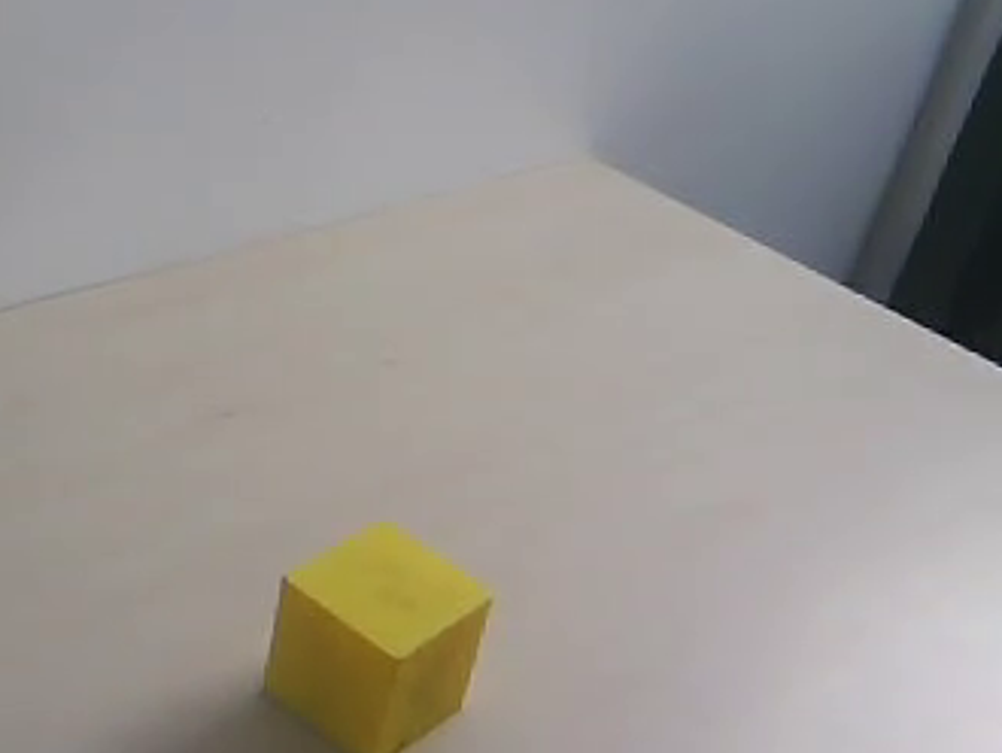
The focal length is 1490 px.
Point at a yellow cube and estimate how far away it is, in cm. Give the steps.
Pixel: (374, 645)
Edge pixels: (311, 723), (438, 556)
Apparent size = sqrt((438 - 311)^2 + (723 - 556)^2) = 210 px
Actual size: about 8.0 cm
Distance from the camera = focal length * actual size / apparent size = 1490 * 8.0 / 210 = 56.8 cm
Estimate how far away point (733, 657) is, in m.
0.637
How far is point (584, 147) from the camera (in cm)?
104.0
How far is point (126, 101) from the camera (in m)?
0.749
